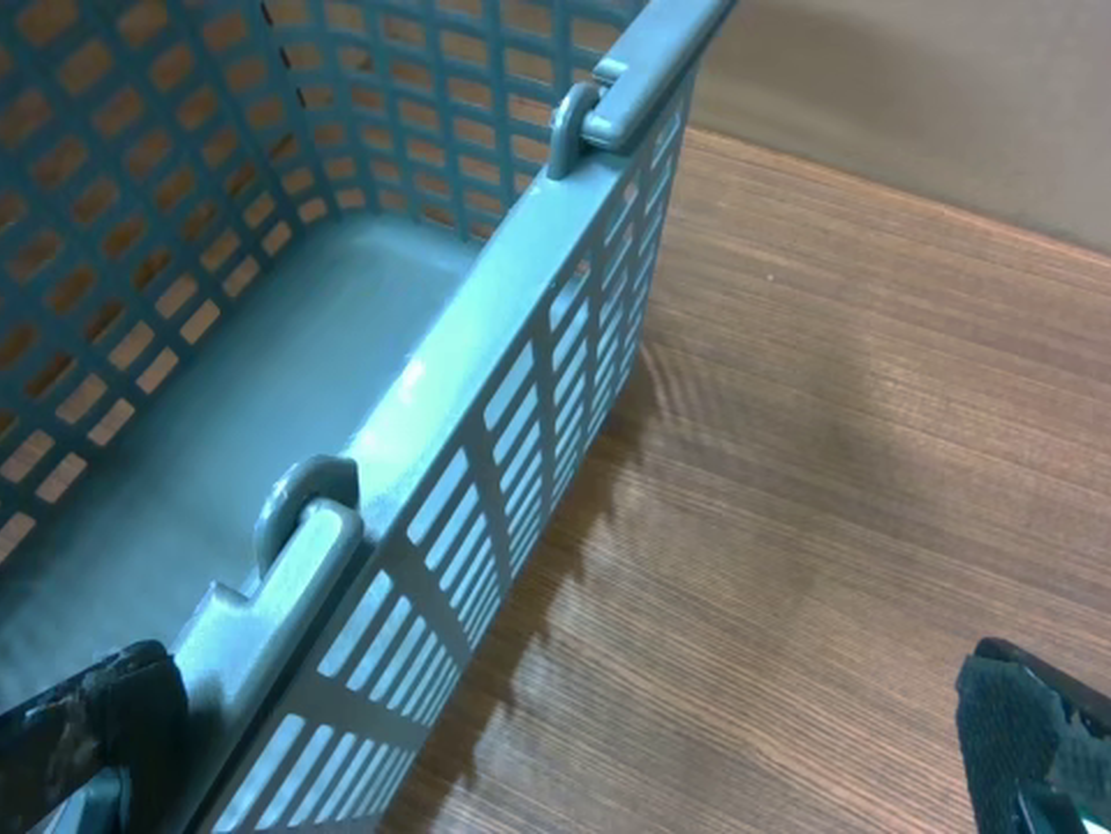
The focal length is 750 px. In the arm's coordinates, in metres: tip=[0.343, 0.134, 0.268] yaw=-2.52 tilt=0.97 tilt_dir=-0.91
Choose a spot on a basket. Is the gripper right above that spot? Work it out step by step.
Basket: pixel (329, 188)
Spot straight below the gripper: (612, 795)
Error right in the picture ≈ -0.172 m
Error up in the picture ≈ 0.339 m
Picture right, in the arm's axes = (cos(yaw), sin(yaw)) = (cos(-2.52), sin(-2.52)) = (-0.813, -0.582)
Picture up, in the arm's axes = (-sin(yaw), cos(yaw)) = (0.582, -0.813)
Move = error right * picture right + error up * picture up = -0.172 * (-0.813, -0.582) + 0.339 * (0.582, -0.813) = (0.337, -0.176) m
Goal = tip + move = (0.343, 0.134) + (0.337, -0.176) = (0.680, -0.042) m
Length of the move = sqrt(0.337^2 + (-0.176)^2) = 0.380 m
Lined up (within 0.02 m)? 0.380 >= 0.02, so no
